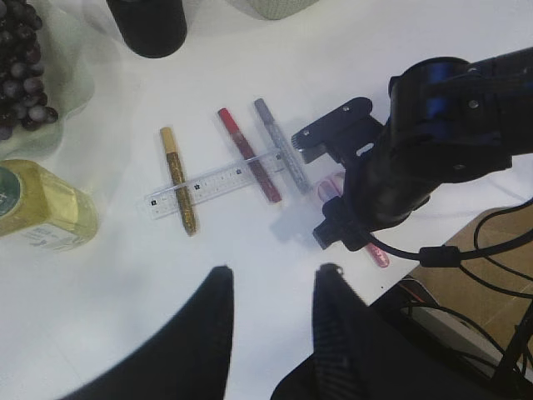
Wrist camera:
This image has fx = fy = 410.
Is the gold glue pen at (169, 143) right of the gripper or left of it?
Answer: Left
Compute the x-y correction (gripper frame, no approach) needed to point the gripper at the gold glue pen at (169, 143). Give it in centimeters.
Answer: 11.8 centimeters to the left; 5.2 centimeters down
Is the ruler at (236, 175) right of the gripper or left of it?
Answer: Left
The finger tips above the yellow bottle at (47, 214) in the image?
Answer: No
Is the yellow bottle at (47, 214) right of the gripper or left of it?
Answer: Left
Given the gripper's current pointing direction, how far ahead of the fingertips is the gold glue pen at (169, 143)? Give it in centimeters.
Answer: 35.9 centimeters
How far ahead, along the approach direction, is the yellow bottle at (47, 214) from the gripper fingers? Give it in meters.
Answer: 0.201 meters
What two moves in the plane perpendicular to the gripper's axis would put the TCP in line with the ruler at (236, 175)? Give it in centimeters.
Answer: 4.1 centimeters to the left; 8.6 centimeters down
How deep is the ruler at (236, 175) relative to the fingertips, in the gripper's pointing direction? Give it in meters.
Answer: 0.348 meters
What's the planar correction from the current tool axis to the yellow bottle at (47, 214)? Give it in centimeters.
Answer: 18.2 centimeters to the left; 6.8 centimeters down
